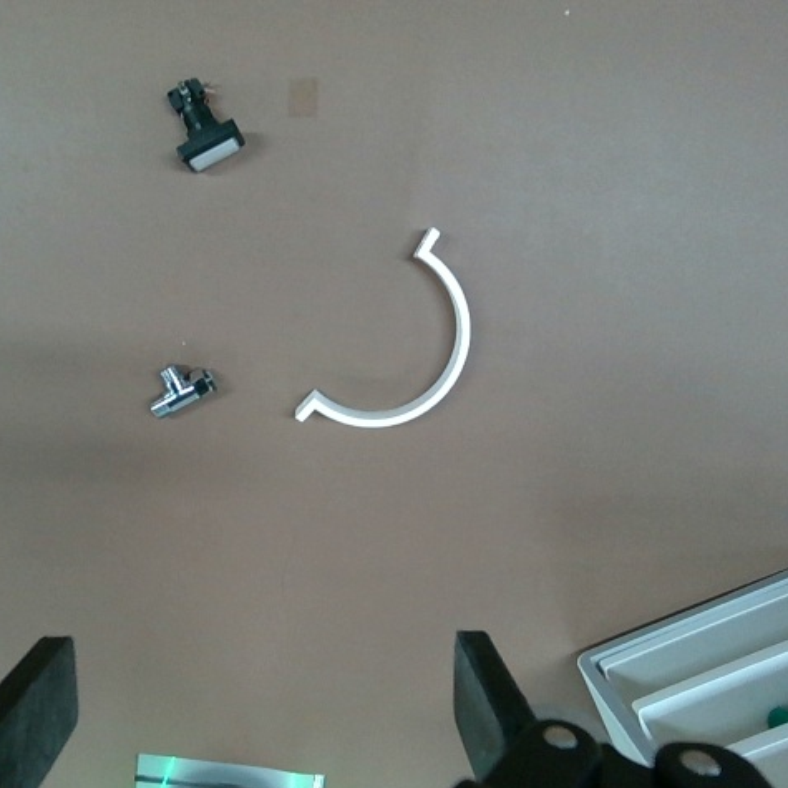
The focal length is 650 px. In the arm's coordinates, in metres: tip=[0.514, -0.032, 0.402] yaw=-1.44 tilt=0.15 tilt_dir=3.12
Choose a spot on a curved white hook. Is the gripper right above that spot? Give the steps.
Curved white hook: pixel (316, 402)
Spot straight below the gripper: (307, 366)
Error right in the image: about 0.007 m
Error up in the image: about -0.028 m
Image right, in the arm's axes = (cos(yaw), sin(yaw)) = (cos(-1.44), sin(-1.44)) = (0.130, -0.991)
Image up, in the arm's axes = (-sin(yaw), cos(yaw)) = (0.991, 0.130)
Move = error right * image right + error up * image up = 0.007 * (0.130, -0.991) + (-0.028) * (0.991, 0.130) = (-0.027, -0.011) m
Target = tip + move = (0.514, -0.032) + (-0.027, -0.011) = (0.487, -0.043) m
Distance to move = sqrt((-0.027)^2 + (-0.011)^2) = 0.029 m
Lined up (within 0.02 m)? 0.029 >= 0.02, so no
